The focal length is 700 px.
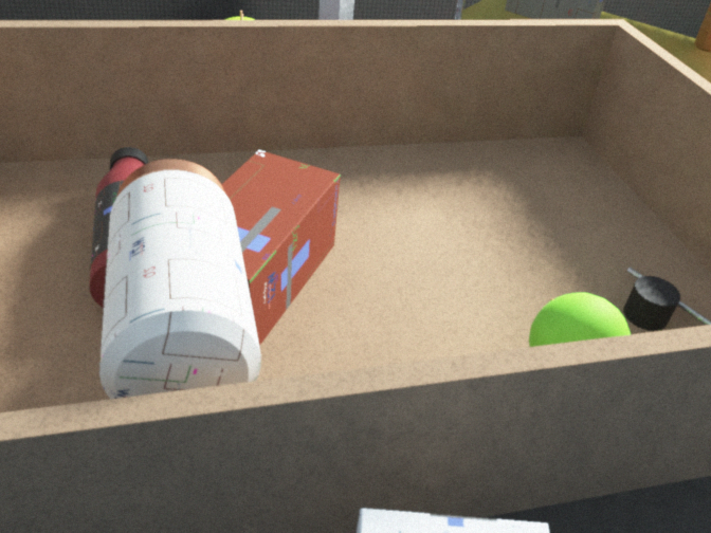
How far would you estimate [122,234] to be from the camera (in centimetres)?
33.4

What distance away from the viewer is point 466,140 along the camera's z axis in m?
0.69

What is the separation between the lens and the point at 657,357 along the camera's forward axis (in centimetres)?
31.7

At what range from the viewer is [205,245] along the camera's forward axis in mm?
321

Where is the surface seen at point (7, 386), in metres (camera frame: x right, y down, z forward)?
(-0.206, 0.071, 0.413)

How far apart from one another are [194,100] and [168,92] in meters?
0.02

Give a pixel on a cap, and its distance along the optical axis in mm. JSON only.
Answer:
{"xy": [651, 302], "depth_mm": 486}

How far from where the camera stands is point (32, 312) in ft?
1.51

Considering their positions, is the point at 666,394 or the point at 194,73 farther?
the point at 194,73

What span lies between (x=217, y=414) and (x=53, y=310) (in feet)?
0.81

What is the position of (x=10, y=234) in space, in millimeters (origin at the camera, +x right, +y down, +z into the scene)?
(-258, -24, 521)

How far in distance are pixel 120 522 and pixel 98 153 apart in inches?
15.39

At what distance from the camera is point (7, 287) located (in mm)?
477

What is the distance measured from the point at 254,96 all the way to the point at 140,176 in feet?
0.84

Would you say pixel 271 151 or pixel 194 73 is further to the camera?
pixel 271 151

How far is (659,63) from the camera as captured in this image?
1.958ft

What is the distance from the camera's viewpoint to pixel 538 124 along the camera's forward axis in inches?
27.51

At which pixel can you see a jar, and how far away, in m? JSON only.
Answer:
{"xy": [175, 287], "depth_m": 0.291}
